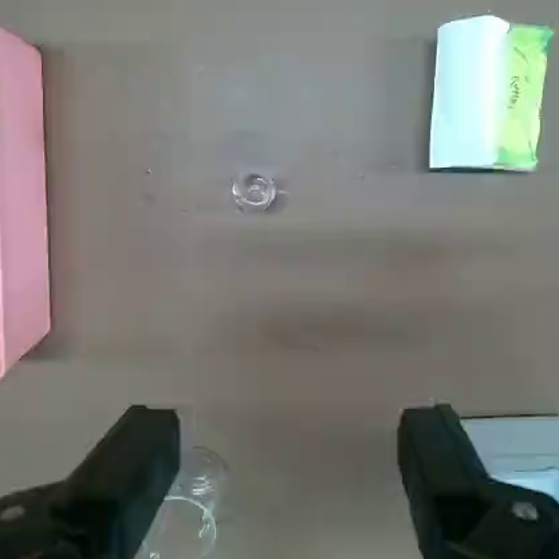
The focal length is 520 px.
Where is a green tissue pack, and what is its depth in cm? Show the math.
Location: (492, 95)
Endpoints: (485, 169), (495, 16)
Size in pixels = √((495 − 485)² + (169 − 16)²) = 153 px
Physical size ≈ 13.1 cm
Distance from the camera = focal length × physical size ÷ size in pixels = 520 × 13.1 ÷ 153 = 44.5 cm
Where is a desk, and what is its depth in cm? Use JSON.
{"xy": [335, 315], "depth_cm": 56.7}
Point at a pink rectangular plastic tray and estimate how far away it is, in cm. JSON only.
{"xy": [20, 195], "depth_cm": 48.2}
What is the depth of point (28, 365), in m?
0.575
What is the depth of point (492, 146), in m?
0.465
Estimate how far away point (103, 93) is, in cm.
52.4
